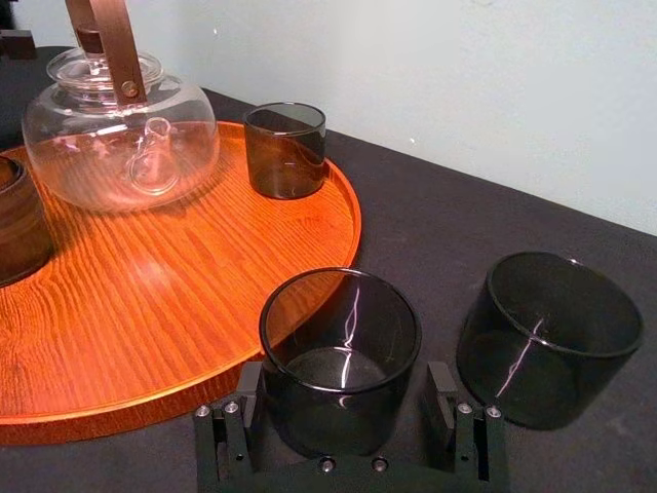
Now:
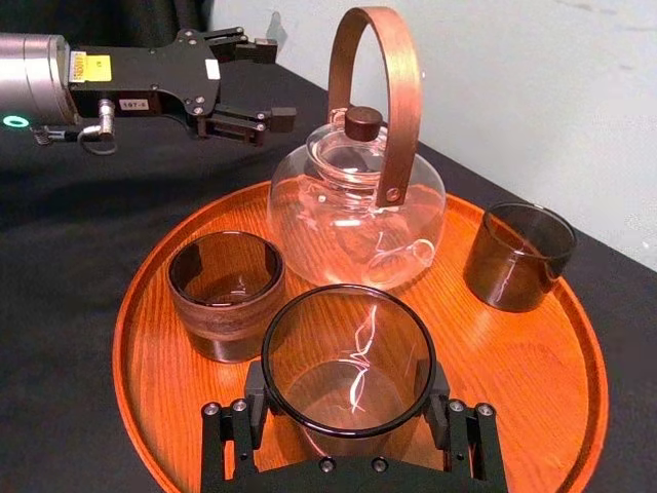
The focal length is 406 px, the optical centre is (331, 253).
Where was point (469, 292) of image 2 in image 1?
[256, 193]
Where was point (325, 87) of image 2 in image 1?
hidden
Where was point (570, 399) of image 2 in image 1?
[337, 247]
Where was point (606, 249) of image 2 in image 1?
[383, 148]
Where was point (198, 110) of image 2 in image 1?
out of view
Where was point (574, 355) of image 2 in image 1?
[344, 219]
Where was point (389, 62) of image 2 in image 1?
out of view
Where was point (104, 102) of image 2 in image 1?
out of view
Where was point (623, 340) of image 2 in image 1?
[389, 203]
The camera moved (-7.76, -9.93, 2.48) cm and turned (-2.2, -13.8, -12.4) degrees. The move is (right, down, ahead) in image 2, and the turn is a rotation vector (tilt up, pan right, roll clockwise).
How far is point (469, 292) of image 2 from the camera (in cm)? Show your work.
In image 1: (256, 193)
Lens distortion: small
Without the rotation = (256, 193) rotated by (2.2, 13.8, 12.4) degrees = (370, 174)
Shift in y = 174 - 292 = -118 px
Pixels from centre = 174 - 253 = -79 px
Depth = (focal length * move down - pixels from centre * move ahead) / shift = (406 * (-9.93) - (-79) * 2.48) / (-118) = (-4031.58 - (-195.92)) / (-118) = -3835.66 / (-118) = 32.5 cm
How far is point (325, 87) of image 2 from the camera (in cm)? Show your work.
In image 1: hidden, so can't triangulate
Estimated depth ≈ 65.7 cm
